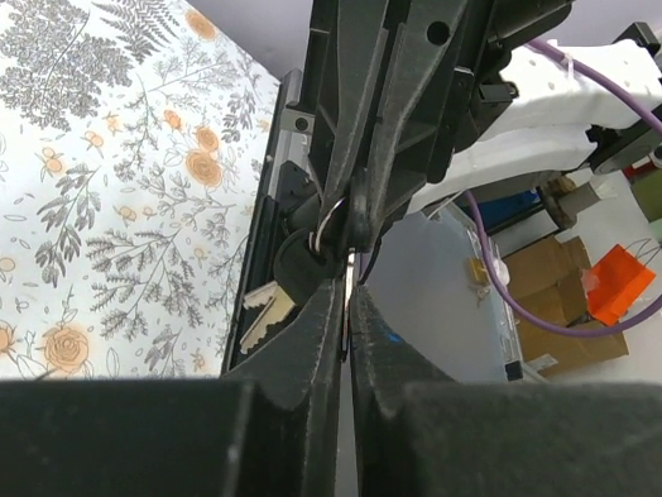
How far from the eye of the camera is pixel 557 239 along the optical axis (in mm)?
2444

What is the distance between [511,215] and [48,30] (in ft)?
7.649

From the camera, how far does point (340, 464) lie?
0.347 ft

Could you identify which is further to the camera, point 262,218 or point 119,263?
point 262,218

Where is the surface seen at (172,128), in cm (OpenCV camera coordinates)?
(-15.2, -11.5, 47.8)

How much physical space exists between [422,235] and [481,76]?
49.6 cm

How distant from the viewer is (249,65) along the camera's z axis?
0.628 m

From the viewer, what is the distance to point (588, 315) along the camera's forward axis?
1934 mm

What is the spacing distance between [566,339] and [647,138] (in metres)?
1.781

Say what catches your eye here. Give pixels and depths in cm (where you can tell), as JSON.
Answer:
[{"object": "tiny black-headed key", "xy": [292, 275], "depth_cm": 15.4}, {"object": "floral tabletop", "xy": [81, 178], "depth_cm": 38.3}, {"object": "wire ring", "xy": [325, 220]}]

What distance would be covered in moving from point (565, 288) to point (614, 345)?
29.3 cm

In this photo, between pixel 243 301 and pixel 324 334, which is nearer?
pixel 324 334

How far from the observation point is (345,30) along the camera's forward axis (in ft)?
0.557

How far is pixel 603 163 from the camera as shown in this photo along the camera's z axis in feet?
1.553

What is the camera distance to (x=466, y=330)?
2.474 ft

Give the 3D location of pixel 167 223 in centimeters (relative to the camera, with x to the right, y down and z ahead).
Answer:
(-13.8, -2.2, 42.4)

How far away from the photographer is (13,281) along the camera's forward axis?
0.316 metres

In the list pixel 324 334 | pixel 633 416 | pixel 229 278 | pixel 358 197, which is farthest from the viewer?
pixel 229 278
